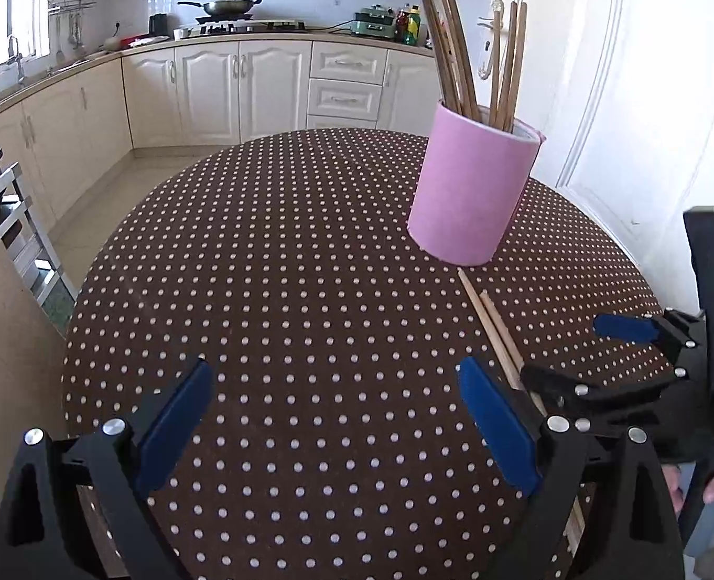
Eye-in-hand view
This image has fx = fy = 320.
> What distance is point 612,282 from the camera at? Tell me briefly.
Looking through the camera, point 612,282 is about 27 cm away.
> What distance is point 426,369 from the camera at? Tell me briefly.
Looking through the camera, point 426,369 is about 18 cm away.
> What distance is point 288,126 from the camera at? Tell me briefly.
Looking through the camera, point 288,126 is about 166 cm away.
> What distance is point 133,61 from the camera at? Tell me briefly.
Looking through the camera, point 133,61 is about 119 cm away.
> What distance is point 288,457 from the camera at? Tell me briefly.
Looking through the camera, point 288,457 is about 13 cm away.
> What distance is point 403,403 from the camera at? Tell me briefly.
Looking through the camera, point 403,403 is about 16 cm away.
